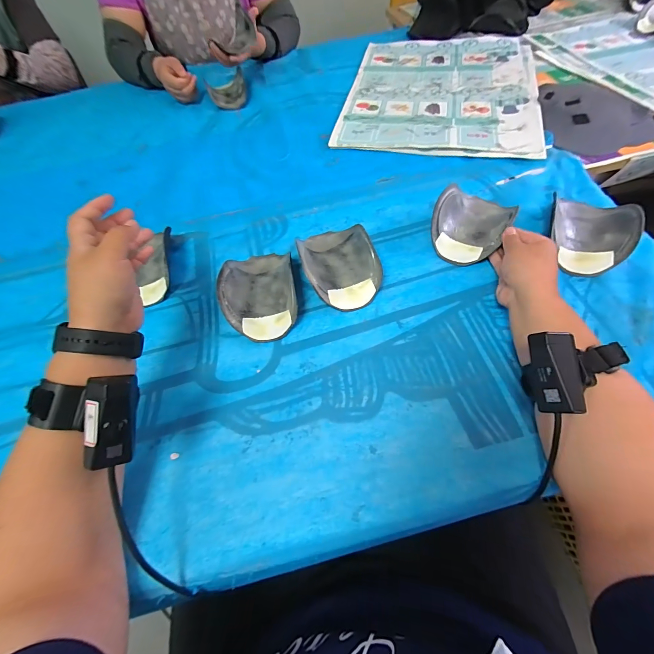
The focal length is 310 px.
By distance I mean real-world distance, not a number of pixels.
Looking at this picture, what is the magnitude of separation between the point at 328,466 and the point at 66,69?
175.8 centimetres

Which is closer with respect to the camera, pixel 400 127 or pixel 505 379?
pixel 505 379

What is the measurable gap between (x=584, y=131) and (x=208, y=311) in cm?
77.7

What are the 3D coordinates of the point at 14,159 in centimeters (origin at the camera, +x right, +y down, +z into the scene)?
(-80.1, -43.0, 78.9)

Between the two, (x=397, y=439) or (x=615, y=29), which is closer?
(x=397, y=439)

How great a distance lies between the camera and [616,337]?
1.167 ft

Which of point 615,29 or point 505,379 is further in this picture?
point 615,29

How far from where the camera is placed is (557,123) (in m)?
0.608

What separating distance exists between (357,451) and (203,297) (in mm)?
309

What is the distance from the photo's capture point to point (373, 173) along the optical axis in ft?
1.892

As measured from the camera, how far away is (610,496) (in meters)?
0.252

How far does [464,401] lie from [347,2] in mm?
1932

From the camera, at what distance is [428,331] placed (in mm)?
387

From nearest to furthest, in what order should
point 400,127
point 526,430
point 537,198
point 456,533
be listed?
1. point 526,430
2. point 456,533
3. point 537,198
4. point 400,127

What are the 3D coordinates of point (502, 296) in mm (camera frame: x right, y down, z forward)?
(211, -37, 369)

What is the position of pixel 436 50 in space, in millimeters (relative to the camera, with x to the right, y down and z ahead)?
(313, -789, 876)

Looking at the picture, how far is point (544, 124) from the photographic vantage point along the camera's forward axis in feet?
2.003

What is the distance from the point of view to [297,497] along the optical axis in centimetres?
30.2

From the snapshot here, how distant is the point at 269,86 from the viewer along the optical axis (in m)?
0.843

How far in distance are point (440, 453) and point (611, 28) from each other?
1320 millimetres

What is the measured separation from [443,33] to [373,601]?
53.12 inches

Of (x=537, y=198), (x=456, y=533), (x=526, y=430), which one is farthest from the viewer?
(x=537, y=198)

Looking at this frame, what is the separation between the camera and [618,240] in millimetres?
407
